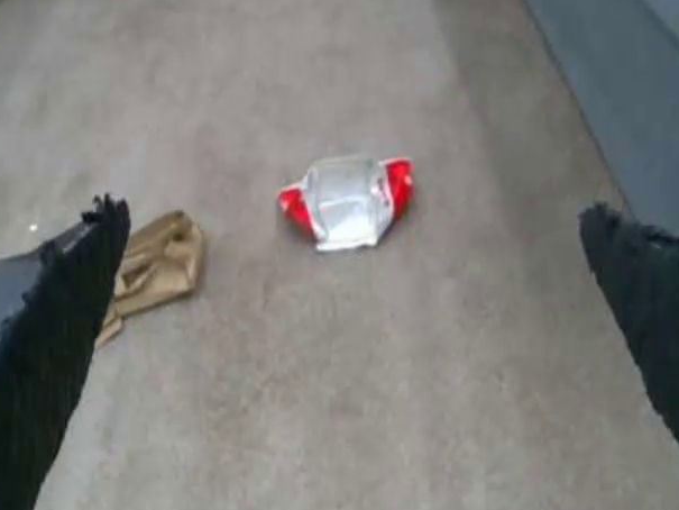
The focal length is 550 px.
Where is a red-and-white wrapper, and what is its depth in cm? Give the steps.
Pixel: (347, 202)
Opposite edges: (282, 210), (412, 195)
Size in pixels = √((412 - 282)² + (210 - 195)²) = 131 px
Physical size ≈ 15.2 cm
Depth = focal length · physical size / size in pixels = 550 · 15.2 / 131 = 63.8 cm
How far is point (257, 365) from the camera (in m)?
0.55
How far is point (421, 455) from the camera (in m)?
0.46
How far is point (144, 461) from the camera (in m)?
0.50
